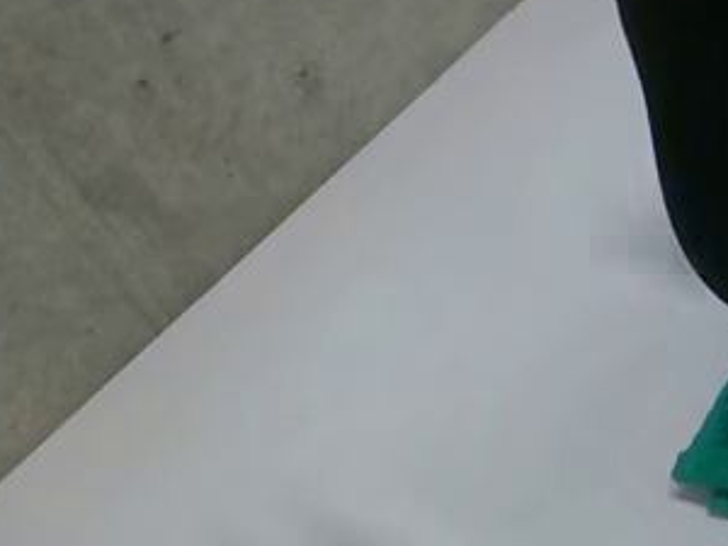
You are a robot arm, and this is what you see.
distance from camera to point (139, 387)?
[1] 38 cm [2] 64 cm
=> [2]
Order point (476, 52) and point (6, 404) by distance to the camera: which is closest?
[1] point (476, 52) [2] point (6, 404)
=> [2]
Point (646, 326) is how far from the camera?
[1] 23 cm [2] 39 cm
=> [2]
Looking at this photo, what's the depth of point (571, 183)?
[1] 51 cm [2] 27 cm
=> [1]
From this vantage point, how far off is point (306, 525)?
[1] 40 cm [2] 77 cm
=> [1]
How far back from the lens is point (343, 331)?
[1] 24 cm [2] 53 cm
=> [2]
